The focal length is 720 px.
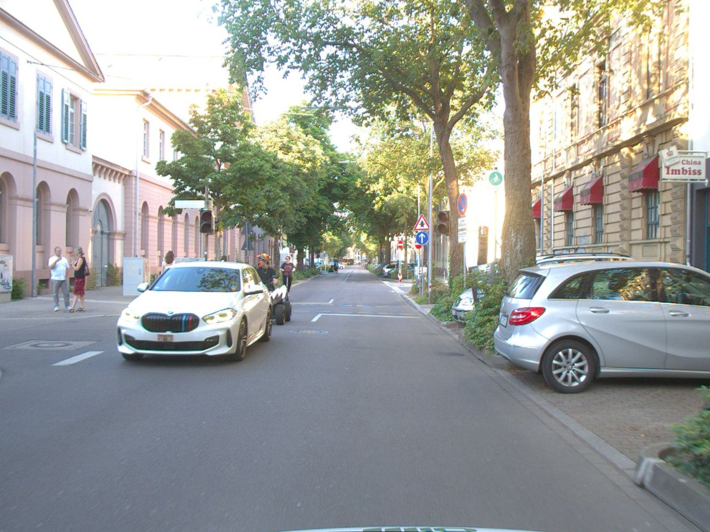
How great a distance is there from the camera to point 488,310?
12522 millimetres

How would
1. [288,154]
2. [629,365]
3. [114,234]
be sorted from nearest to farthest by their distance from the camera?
[629,365], [114,234], [288,154]

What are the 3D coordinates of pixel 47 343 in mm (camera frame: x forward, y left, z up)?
(13000, 5470, -1319)

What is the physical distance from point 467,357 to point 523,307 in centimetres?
324

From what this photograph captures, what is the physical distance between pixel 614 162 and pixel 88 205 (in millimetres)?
20899

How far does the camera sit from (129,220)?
1432 inches

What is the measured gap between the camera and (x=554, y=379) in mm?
8702

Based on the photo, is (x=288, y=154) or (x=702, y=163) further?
(x=288, y=154)

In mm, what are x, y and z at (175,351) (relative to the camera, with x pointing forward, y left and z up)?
(10417, 2587, -1175)

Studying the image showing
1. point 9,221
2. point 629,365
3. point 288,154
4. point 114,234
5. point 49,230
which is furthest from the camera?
point 288,154

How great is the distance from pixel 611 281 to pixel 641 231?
14038 mm

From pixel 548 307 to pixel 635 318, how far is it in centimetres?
105

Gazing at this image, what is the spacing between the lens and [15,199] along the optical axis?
79.3 feet

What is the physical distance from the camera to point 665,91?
19808mm

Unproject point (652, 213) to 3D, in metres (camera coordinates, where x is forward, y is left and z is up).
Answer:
(21.21, -8.96, 1.49)

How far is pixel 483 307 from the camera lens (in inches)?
504

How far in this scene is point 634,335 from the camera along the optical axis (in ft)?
28.3

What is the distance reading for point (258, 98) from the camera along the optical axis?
20.4 metres

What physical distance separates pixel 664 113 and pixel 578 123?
28.5 feet

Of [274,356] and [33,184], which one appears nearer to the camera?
[274,356]

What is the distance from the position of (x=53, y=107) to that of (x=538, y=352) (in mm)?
23429

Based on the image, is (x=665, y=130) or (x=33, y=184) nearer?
(x=665, y=130)

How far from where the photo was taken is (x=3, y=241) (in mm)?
23773
